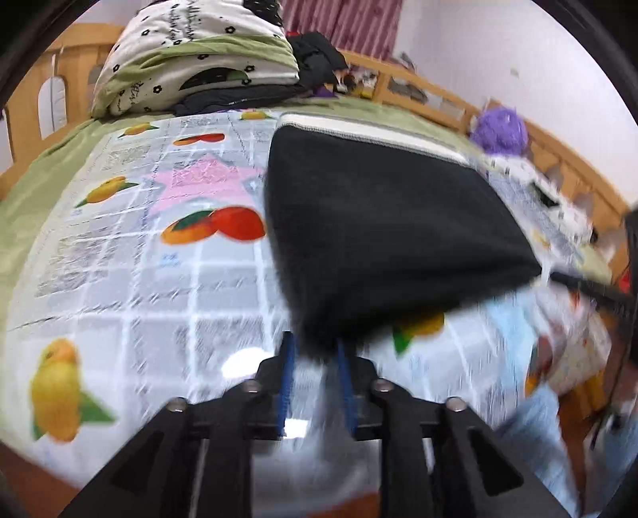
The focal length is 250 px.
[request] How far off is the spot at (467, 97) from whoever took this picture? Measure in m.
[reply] 1.224 m.
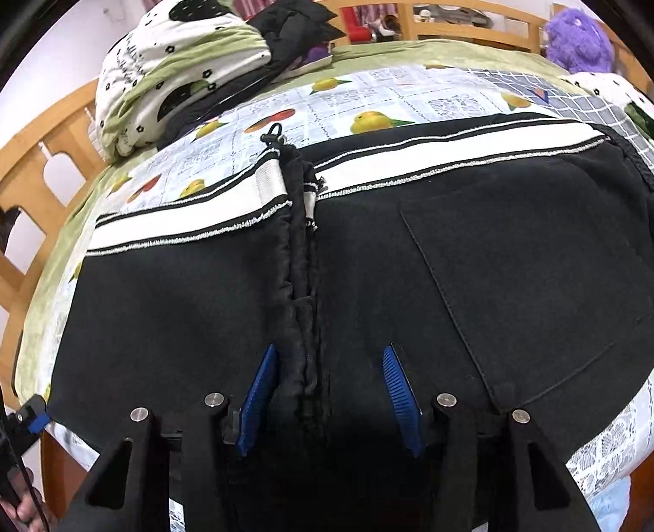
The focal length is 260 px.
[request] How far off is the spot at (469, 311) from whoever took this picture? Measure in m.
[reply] 0.118 m.
